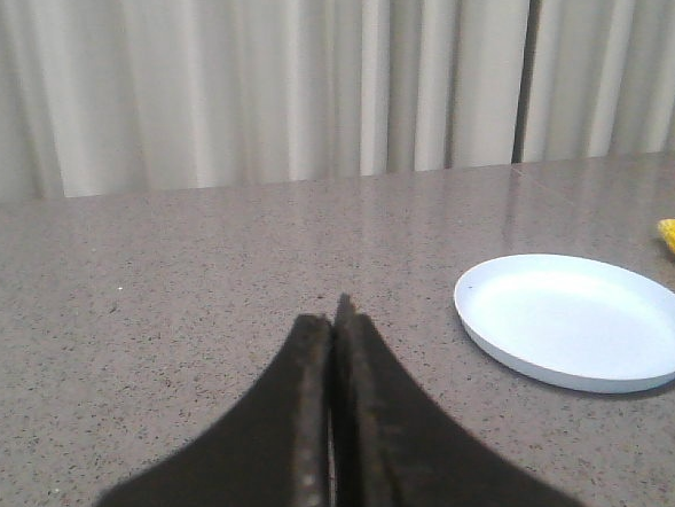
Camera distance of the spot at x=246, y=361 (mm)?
430 mm from the camera.
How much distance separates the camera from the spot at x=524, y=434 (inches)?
It's 14.1 in away.
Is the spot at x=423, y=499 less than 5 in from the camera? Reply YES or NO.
YES
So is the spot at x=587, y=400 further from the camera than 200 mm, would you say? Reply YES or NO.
YES
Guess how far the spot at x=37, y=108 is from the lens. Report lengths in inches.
About 28.8 in from the camera.
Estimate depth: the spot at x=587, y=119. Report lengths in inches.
It's about 35.0 in away.
